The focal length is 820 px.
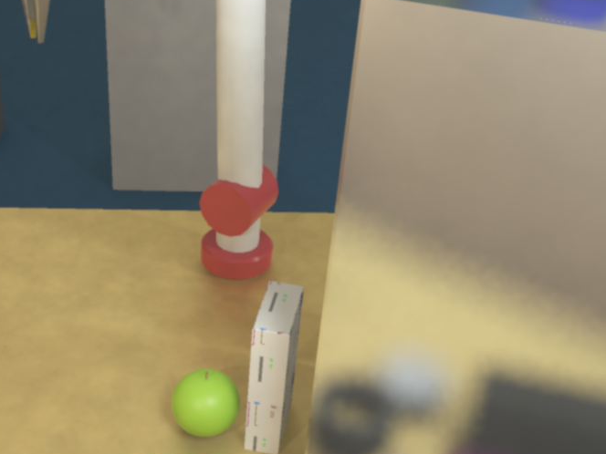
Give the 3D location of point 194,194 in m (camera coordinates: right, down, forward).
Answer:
(-0.377, -0.113, 2.863)

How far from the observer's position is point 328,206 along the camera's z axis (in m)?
2.872

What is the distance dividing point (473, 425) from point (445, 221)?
206mm

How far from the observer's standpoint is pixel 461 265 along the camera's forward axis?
2.128ft

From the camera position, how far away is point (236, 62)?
41.35 inches

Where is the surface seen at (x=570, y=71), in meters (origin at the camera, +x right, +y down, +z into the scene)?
(0.179, -0.104, 0.554)

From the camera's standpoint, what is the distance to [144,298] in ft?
3.739

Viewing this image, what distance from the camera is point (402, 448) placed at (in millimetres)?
760

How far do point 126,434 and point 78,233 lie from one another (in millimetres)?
436

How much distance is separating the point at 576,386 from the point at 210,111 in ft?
7.142

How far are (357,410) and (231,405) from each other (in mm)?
202

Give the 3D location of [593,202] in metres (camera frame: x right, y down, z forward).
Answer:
(0.210, -0.017, 0.595)

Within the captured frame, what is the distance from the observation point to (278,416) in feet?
2.897

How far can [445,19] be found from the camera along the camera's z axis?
55.8 centimetres

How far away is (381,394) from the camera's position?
73.4 cm

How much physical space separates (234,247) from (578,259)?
64.8 cm

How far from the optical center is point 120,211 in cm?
133.4

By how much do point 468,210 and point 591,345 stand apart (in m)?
0.153
